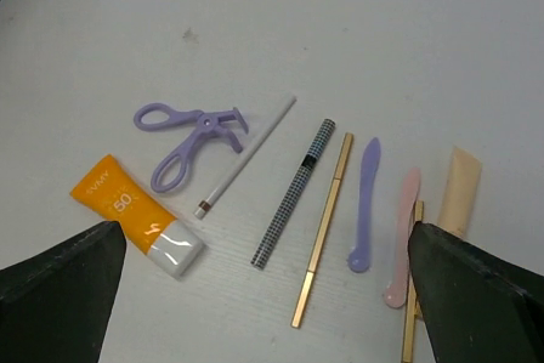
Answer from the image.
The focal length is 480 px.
Question: If the robot kept only the right half of the image, would the beige tube at (x=465, y=168) still be visible?
A) no
B) yes
Answer: B) yes

Question: Working right-to-left across the frame, which of the white pencil at (x=207, y=204) and the beige tube at (x=465, y=168) gets handled last, the white pencil at (x=207, y=204) or the beige tube at (x=465, y=168)?
A) the white pencil
B) the beige tube
Answer: A) the white pencil

